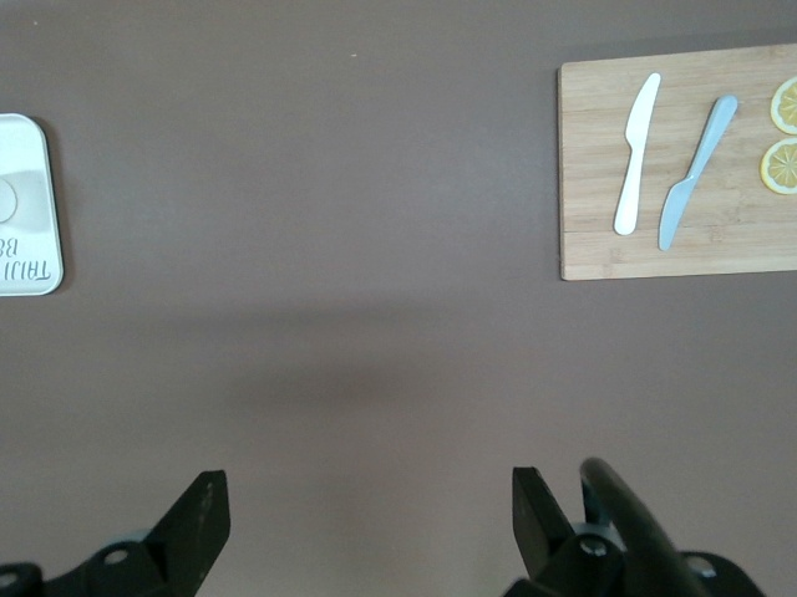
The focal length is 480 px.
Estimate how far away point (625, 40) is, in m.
0.524
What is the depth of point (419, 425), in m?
0.602
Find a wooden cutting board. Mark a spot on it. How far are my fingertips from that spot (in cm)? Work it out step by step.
Where the fingertips would meet: at (369, 475), depth: about 16.4 cm
Wooden cutting board: at (737, 226), depth: about 53.2 cm
Ahead = object depth - fingertip depth = 53.2 - 16.4 = 36.8 cm
Right of the fingertips: about 38.5 cm
Down from the fingertips: about -14.2 cm
Straight-line distance = sqrt(ahead^2 + right^2 + down^2) = sqrt(36.8^2 + 38.5^2 + (-14.2)^2) = 55.1 cm
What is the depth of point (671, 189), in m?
0.530
